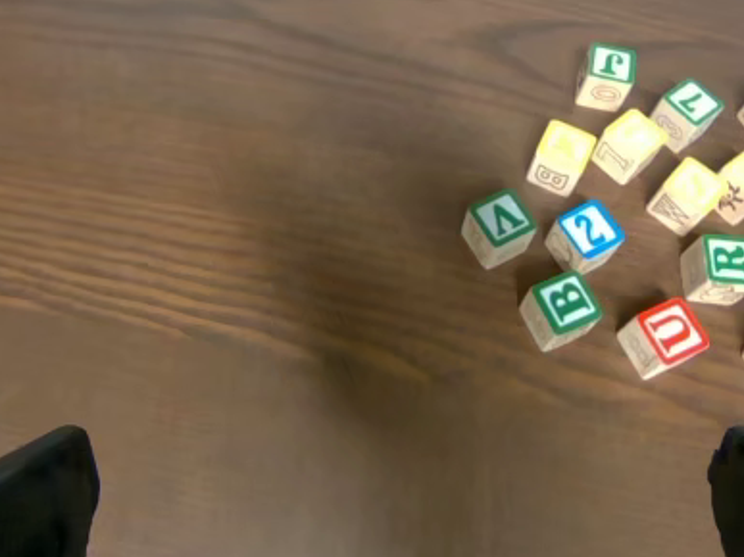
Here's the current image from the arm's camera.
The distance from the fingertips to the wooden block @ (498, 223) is 267 millimeters.
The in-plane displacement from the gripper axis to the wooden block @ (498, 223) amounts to 56 millimeters right and 73 millimeters down.
